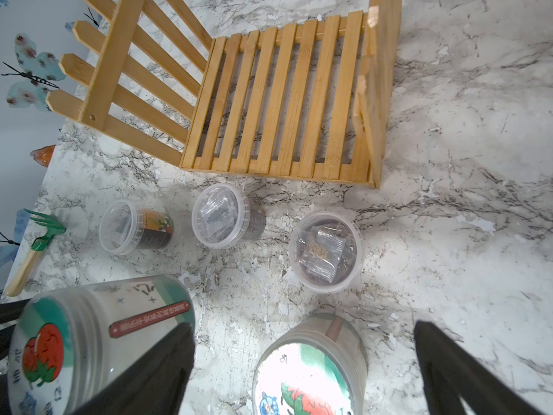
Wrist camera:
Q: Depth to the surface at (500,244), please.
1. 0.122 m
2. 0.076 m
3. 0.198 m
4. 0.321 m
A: 3
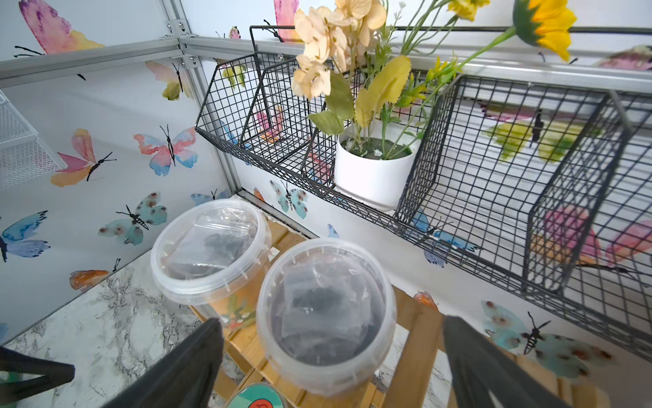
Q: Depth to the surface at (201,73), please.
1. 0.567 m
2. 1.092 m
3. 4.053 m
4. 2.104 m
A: 1
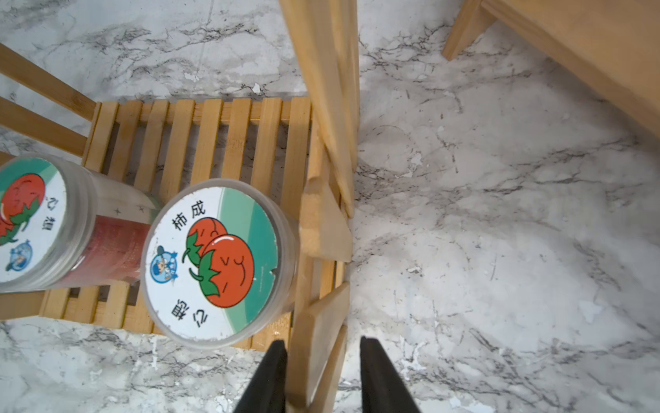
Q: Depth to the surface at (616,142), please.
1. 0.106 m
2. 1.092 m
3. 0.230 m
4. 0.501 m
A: 3
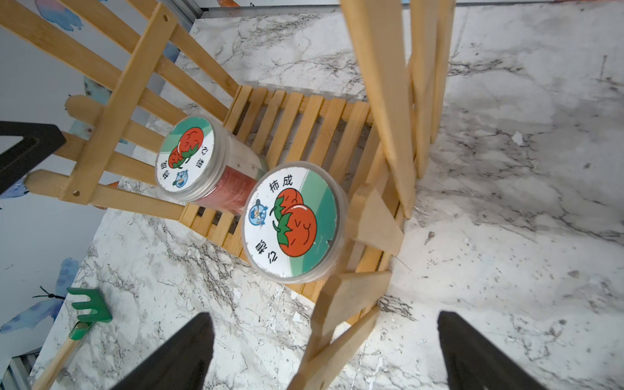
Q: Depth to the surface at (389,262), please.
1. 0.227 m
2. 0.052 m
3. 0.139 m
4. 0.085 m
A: 1
